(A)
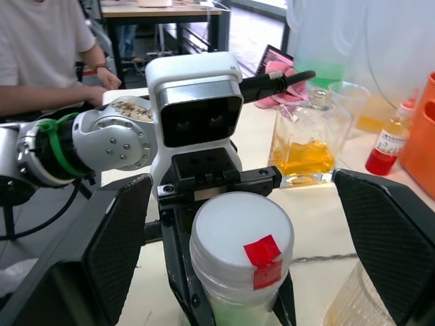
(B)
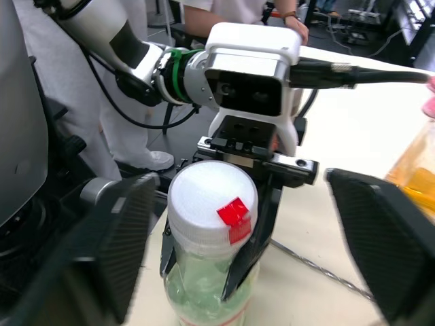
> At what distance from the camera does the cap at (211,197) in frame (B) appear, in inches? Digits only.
4.3
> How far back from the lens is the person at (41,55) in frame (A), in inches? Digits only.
34.2
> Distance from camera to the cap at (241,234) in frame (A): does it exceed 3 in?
yes
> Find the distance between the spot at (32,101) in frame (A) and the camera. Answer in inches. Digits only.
33.7
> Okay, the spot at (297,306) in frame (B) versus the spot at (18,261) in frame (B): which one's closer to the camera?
spot at (297,306) in frame (B)
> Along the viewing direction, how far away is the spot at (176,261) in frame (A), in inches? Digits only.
5.1
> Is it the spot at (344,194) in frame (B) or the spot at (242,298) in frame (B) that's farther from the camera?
spot at (242,298) in frame (B)
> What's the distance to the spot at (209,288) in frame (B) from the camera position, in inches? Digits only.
5.3
